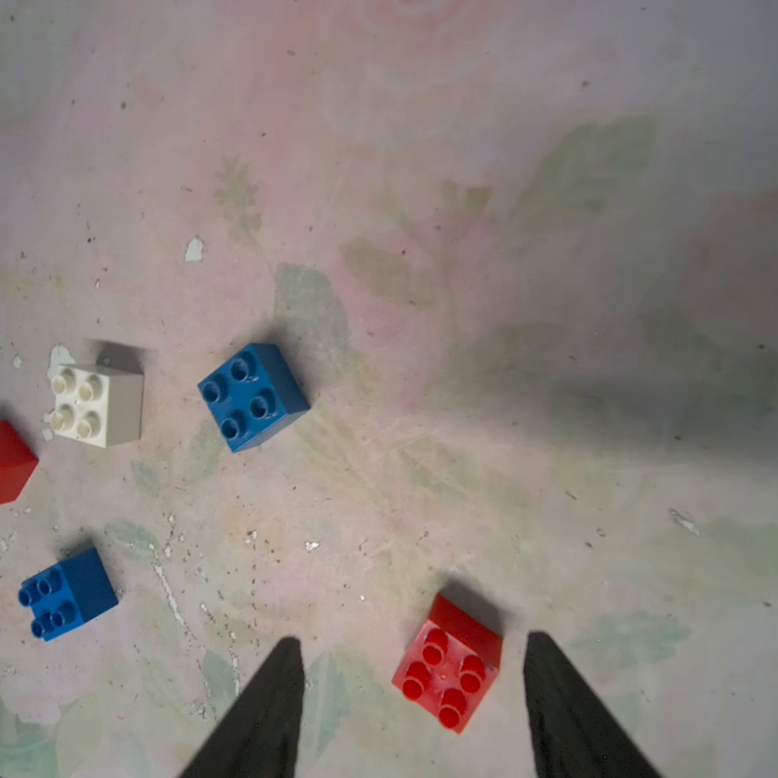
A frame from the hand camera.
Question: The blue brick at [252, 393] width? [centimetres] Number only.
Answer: 3.6

